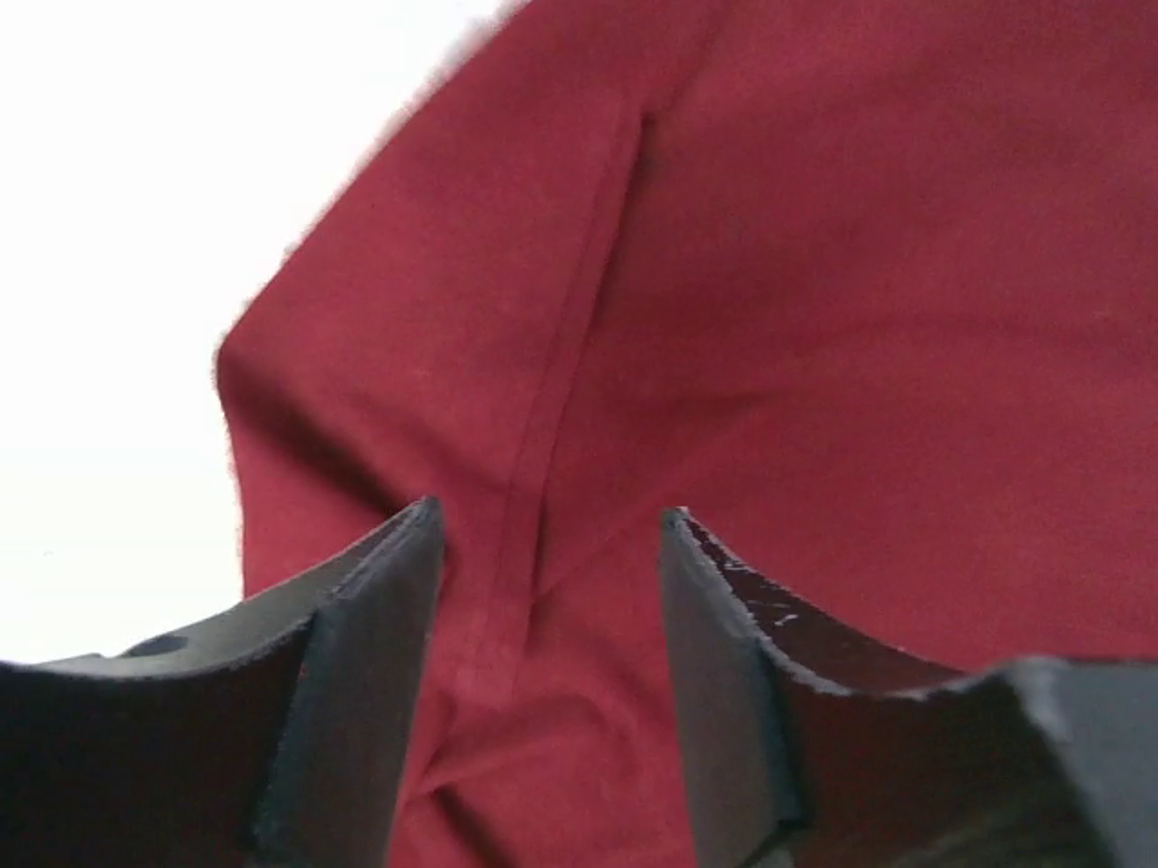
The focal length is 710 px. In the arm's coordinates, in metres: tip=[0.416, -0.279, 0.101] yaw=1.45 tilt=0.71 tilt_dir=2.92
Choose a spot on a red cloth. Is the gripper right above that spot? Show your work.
Red cloth: pixel (793, 270)
Spot straight below the gripper: (539, 450)
Error right in the picture ≈ 0.077 m
Error up in the picture ≈ 0.057 m
Picture right, in the arm's axes = (cos(yaw), sin(yaw)) = (cos(1.45), sin(1.45)) = (0.121, 0.993)
Picture up, in the arm's axes = (-sin(yaw), cos(yaw)) = (-0.993, 0.121)
Move = error right · picture right + error up · picture up = 0.077 · (0.121, 0.993) + 0.057 · (-0.993, 0.121) = (-0.047, 0.083) m
Target = tip + move = (0.416, -0.279) + (-0.047, 0.083) = (0.369, -0.196) m
Length of the move = √((-0.047)² + 0.083²) = 0.095 m
Lined up (within 0.02 m)? 0.095 ≥ 0.02, so no
